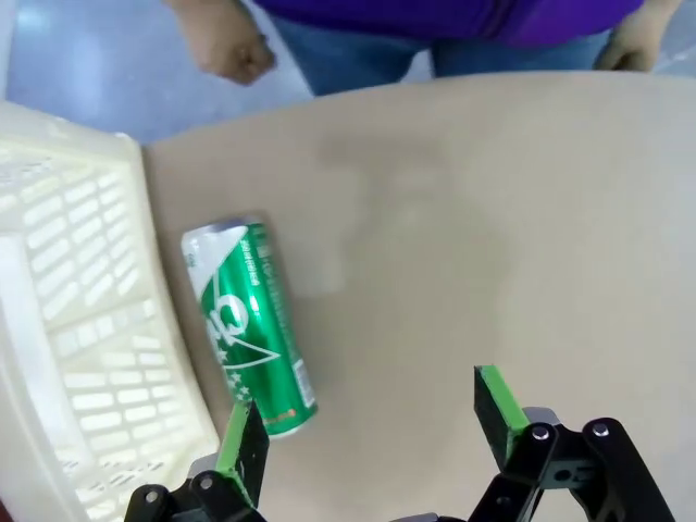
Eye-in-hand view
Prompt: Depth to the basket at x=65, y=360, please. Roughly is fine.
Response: 152 mm.

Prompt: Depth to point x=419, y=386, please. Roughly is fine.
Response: 270 mm.

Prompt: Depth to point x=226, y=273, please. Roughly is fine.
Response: 217 mm.

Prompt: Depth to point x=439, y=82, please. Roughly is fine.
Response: 247 mm.

